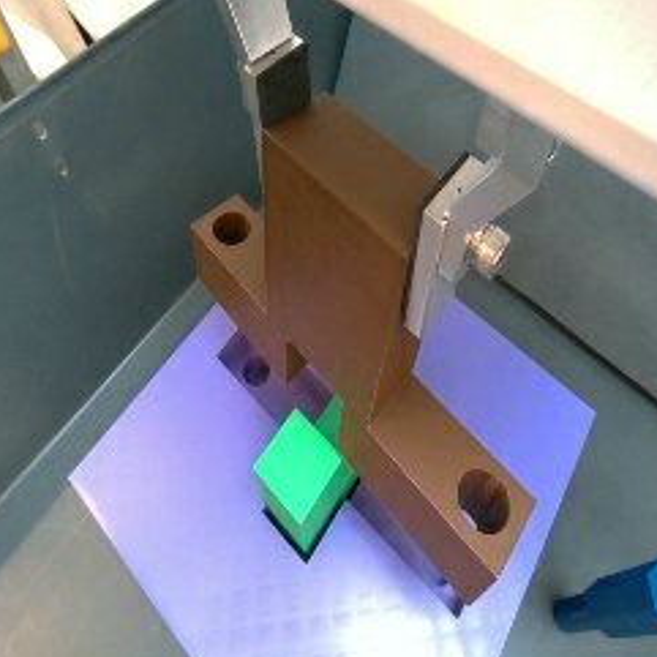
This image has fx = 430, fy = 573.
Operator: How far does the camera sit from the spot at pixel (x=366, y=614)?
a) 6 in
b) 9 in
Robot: b
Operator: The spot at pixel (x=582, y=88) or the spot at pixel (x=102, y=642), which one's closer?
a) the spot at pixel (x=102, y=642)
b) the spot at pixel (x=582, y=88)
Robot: b
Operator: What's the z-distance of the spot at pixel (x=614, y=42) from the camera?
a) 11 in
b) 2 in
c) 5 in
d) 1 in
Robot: b
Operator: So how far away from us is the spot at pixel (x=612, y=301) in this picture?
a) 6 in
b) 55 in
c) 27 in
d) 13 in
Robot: d
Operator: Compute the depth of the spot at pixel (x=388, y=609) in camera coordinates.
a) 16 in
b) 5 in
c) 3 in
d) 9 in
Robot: d
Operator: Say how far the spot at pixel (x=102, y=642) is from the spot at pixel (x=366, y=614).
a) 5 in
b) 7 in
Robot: b
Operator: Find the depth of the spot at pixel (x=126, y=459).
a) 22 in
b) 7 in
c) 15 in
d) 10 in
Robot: d
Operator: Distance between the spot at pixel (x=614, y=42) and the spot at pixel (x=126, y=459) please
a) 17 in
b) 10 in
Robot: b
